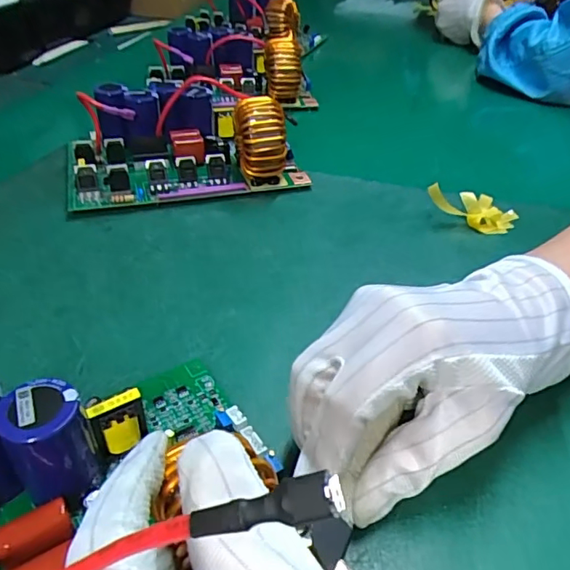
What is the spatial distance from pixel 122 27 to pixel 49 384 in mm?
760

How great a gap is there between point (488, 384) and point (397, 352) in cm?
4.0

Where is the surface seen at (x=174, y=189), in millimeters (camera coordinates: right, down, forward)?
(-88, -76, 421)

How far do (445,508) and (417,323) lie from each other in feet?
0.30

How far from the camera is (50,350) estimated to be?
11.70 inches

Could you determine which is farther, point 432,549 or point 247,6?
point 247,6

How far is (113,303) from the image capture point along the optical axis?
33.2cm

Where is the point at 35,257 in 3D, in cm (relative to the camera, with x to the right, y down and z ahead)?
(-17.3, -1.9, 36.7)

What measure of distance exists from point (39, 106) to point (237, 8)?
1.067ft

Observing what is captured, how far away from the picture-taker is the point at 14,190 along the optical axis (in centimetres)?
42.2

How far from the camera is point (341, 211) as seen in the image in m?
0.42

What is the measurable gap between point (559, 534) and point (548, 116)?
1.856ft

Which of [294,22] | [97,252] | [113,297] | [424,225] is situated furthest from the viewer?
[294,22]

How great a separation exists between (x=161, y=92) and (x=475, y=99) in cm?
44.9

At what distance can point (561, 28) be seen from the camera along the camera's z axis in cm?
60.5

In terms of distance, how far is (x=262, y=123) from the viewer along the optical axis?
409mm

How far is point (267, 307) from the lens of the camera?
0.33 meters

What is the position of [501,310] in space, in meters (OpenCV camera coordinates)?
(0.093, 0.011, 0.226)

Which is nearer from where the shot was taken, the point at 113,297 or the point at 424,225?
the point at 113,297

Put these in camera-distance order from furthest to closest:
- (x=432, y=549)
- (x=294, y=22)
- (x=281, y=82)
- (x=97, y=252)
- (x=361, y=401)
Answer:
(x=294, y=22) → (x=281, y=82) → (x=97, y=252) → (x=432, y=549) → (x=361, y=401)

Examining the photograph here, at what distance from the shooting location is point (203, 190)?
425mm

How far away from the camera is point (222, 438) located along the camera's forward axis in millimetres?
159

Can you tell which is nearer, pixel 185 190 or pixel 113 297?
pixel 113 297
